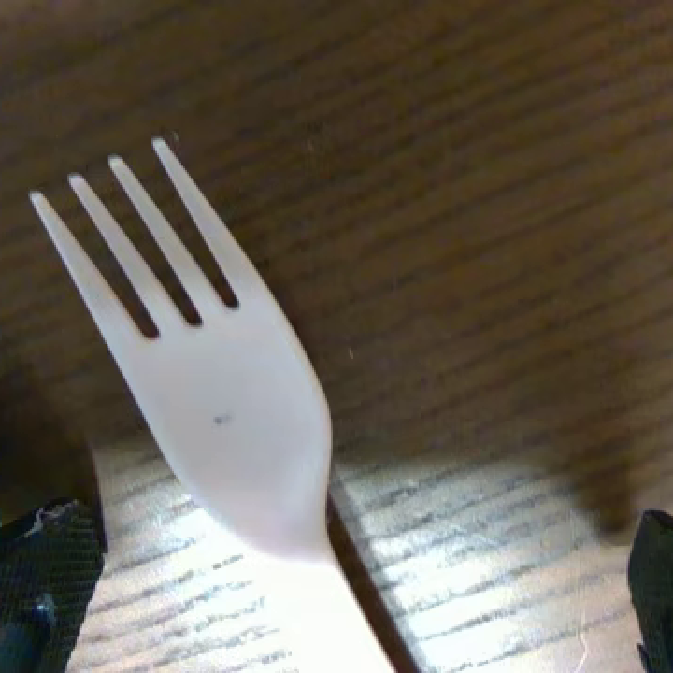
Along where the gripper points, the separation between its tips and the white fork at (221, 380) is 0.5 centimetres.
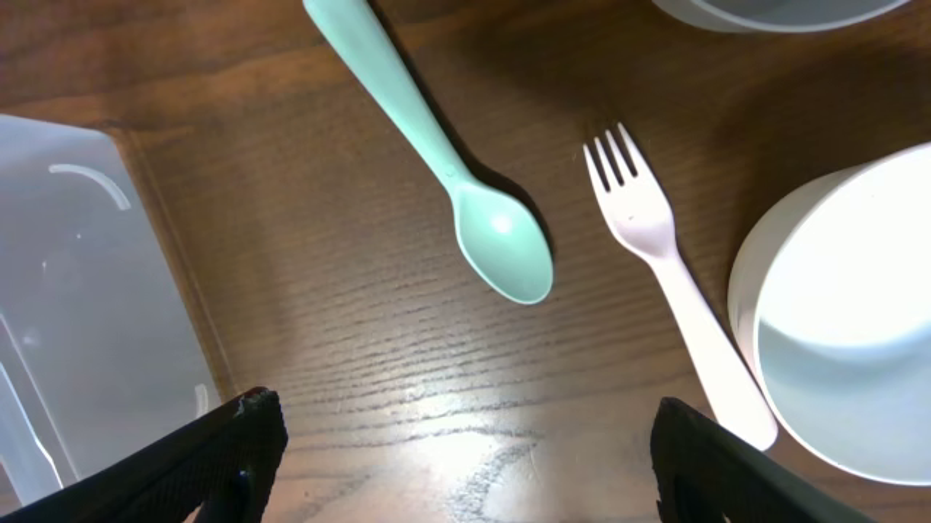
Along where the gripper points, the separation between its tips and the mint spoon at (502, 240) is 11.2 centimetres.
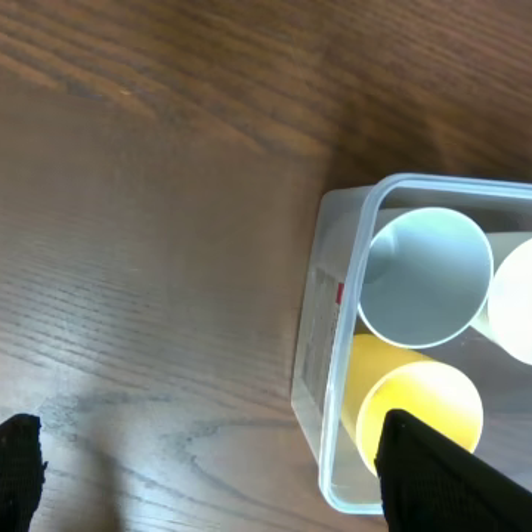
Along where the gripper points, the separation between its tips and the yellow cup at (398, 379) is 14.3 centimetres.
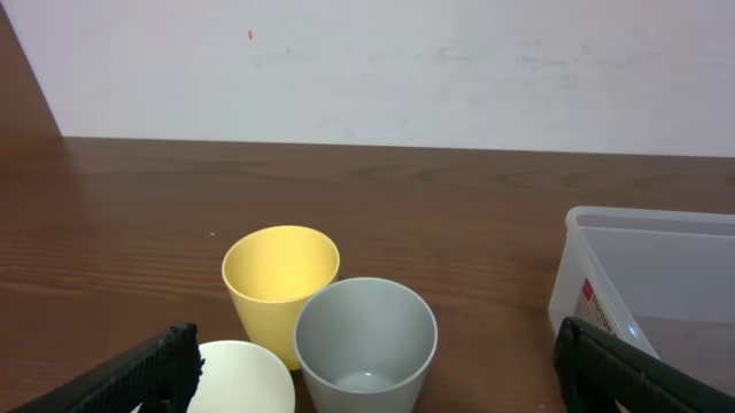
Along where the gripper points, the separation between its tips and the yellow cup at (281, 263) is 16.5 centimetres.
